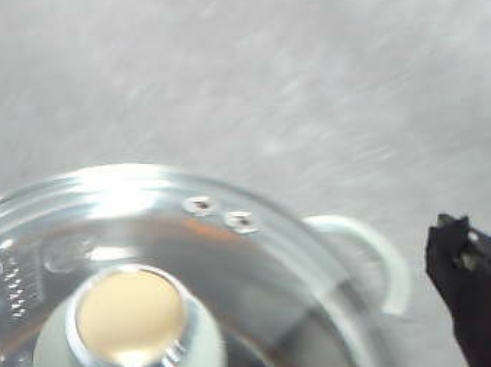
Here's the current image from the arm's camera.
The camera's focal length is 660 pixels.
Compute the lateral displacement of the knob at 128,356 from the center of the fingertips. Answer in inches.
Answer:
1.1 inches to the left.
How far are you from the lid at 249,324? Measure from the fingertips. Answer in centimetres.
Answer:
24.9 centimetres.
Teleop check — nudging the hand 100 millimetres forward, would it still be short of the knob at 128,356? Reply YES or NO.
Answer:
NO.
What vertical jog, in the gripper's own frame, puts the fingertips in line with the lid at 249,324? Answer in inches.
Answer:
6.6 inches down.
